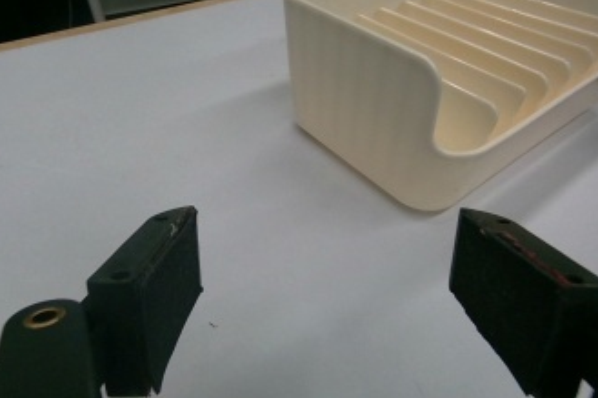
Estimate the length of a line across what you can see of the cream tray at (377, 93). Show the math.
Physical size ≈ 21.7 cm
Edges: (295, 101), (595, 101)
Size in the image = 595 − 295 = 300 px
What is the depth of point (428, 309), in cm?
18.9
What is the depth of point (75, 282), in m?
0.20
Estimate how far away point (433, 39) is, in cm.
26.1
